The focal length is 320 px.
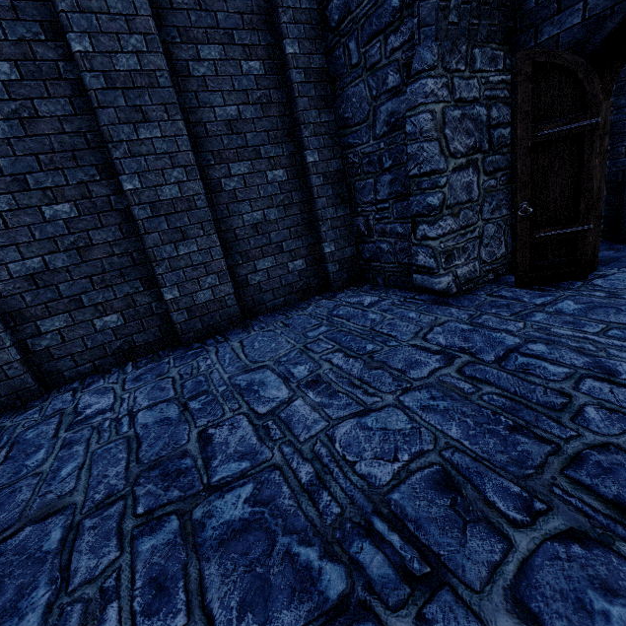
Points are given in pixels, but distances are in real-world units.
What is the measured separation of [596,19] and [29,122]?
20.6ft

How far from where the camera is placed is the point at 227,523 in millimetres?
1802

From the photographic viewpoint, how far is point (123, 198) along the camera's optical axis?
4.23 m

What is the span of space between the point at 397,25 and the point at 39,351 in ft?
19.8

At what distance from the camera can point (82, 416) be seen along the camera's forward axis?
132 inches

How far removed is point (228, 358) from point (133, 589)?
259 cm

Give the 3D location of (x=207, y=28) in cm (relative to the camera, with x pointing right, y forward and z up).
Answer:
(-144, 431, 389)

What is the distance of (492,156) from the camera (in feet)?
13.7

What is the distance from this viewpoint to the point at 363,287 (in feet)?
19.1

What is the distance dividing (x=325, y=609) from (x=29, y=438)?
11.3ft

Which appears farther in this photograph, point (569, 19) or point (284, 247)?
point (284, 247)

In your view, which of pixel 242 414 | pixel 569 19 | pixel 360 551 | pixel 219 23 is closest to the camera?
pixel 360 551

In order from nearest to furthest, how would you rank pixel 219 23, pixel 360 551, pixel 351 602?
pixel 351 602
pixel 360 551
pixel 219 23

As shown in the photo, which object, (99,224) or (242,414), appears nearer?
(242,414)

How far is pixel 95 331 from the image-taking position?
436 centimetres

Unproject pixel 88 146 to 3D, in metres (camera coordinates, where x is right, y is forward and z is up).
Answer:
(-2.81, 3.95, 2.08)

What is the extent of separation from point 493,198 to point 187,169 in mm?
4220

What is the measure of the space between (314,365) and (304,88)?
4319 mm

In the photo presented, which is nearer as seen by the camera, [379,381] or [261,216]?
[379,381]

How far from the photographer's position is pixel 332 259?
572 centimetres

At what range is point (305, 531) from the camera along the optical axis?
1.66 meters

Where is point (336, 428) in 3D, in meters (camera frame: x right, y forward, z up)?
(0.18, 2.37, -0.87)

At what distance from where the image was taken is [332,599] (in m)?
1.35
